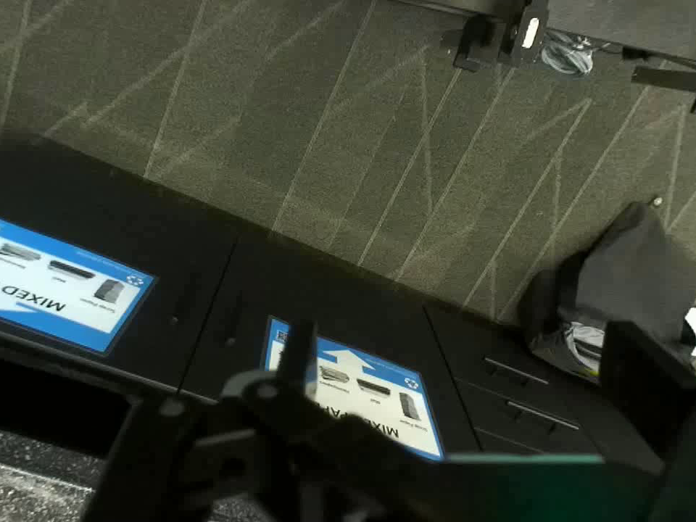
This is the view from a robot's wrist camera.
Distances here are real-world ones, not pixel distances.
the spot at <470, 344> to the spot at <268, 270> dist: 47.2 cm
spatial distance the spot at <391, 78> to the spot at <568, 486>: 116.6 cm
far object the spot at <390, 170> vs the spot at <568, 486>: the spot at <390, 170>
